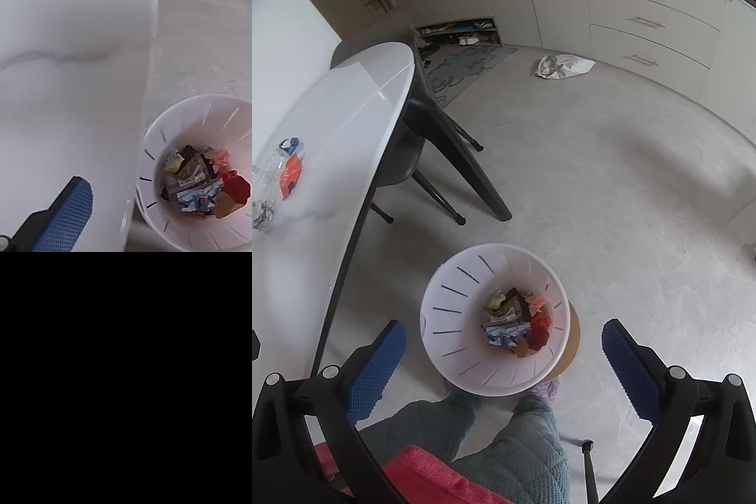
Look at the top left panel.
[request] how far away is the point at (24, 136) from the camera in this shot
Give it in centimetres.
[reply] About 22.3cm.
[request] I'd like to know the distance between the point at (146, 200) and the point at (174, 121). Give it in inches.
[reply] About 5.7in.
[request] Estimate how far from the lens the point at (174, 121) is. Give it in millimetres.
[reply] About 501mm.
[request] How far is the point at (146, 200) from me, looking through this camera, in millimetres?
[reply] About 448mm.
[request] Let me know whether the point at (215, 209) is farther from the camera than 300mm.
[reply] Yep.
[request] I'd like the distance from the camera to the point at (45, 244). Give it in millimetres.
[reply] About 85mm.
